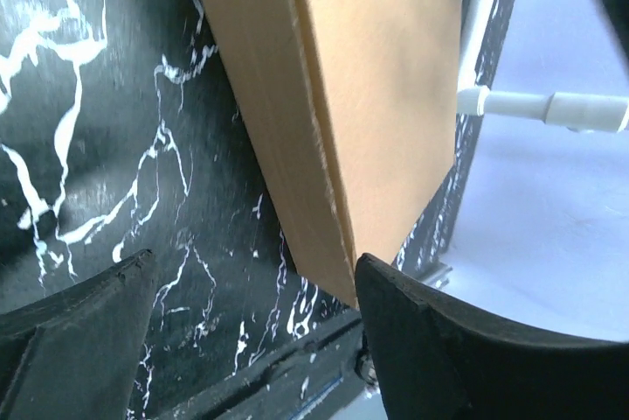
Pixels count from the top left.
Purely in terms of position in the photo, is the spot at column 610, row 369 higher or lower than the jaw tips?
lower

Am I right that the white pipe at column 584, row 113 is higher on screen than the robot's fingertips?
yes

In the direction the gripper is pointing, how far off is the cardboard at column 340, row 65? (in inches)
3.2

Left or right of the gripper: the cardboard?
right

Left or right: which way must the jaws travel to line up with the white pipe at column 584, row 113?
right

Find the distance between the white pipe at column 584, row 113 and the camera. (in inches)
14.7

